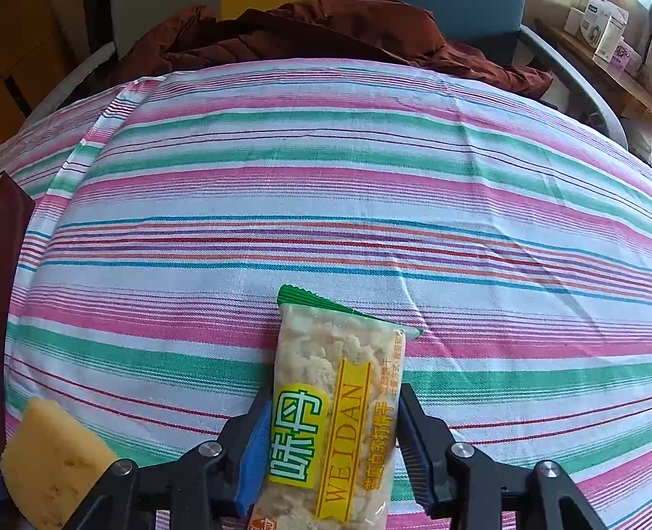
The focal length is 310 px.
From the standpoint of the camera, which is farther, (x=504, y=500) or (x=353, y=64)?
(x=353, y=64)

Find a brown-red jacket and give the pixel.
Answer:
[317,32]

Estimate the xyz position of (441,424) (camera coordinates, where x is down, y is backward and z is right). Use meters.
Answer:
(0.050, -0.083, 0.037)

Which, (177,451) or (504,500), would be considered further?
(177,451)

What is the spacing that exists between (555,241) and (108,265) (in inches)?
10.85

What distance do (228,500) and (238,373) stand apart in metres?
0.07

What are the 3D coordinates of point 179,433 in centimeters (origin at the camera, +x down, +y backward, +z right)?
(7.0, -10.7, -6.5)

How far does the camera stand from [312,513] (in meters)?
0.08

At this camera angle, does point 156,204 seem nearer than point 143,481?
No

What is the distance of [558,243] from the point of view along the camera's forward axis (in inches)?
6.16

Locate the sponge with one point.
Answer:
[52, 475]

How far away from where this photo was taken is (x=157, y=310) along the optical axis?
0.14 metres

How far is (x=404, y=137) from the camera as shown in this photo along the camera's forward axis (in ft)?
0.64

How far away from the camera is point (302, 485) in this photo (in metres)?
0.08

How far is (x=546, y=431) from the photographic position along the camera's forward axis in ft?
0.34

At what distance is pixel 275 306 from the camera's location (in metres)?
0.14

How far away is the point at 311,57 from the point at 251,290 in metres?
0.32

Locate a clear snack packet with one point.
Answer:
[337,435]

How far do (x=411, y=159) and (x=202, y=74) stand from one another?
0.24 m

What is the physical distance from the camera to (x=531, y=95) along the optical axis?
333 millimetres
